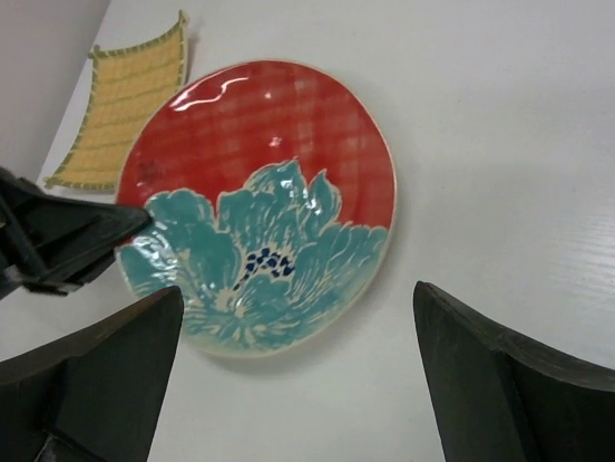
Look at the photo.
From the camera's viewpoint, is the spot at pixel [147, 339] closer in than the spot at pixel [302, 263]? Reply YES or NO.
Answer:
YES
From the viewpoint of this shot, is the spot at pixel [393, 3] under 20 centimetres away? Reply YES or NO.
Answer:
NO
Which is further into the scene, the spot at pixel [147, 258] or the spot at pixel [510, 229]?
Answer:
The more distant is the spot at pixel [147, 258].
